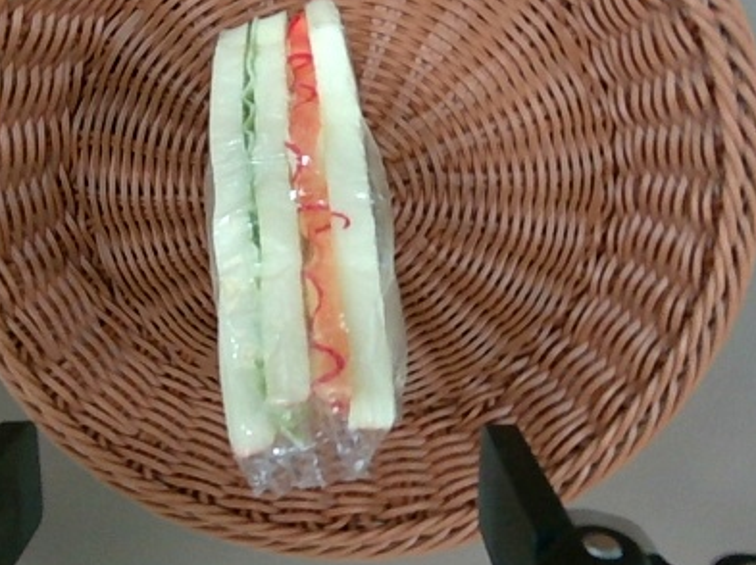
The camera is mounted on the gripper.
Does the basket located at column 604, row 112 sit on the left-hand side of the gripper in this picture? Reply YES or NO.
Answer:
NO
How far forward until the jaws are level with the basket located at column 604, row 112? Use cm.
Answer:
13.8 cm
